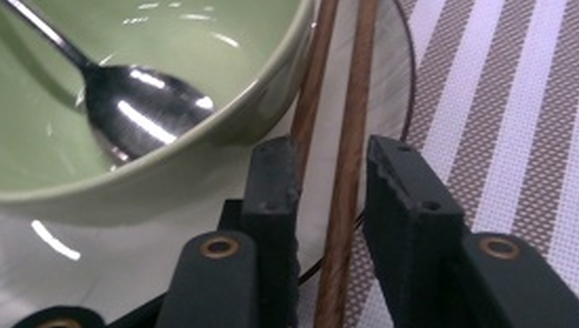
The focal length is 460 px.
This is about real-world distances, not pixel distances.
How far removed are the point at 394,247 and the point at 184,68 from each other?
0.120 m

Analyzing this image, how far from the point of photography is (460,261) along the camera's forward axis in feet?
0.236

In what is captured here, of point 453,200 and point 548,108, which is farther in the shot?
point 548,108

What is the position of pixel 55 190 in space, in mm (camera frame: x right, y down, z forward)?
(-45, 5, 88)

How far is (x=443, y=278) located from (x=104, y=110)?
0.364 feet

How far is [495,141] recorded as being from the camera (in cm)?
15.8

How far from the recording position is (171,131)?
0.137m

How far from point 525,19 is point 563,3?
0.018 m

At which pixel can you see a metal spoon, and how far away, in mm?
[121,108], 140 mm

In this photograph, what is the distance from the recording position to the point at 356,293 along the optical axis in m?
0.140

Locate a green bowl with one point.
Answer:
(57,55)

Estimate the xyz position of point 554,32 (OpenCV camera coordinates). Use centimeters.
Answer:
(10.4, -5.2, 17.6)

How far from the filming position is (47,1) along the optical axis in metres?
0.163

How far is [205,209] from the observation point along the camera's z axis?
0.153m

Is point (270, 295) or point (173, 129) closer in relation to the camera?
point (270, 295)

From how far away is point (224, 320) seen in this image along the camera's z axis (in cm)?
5.6

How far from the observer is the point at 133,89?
5.58 inches

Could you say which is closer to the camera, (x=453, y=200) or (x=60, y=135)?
(x=453, y=200)
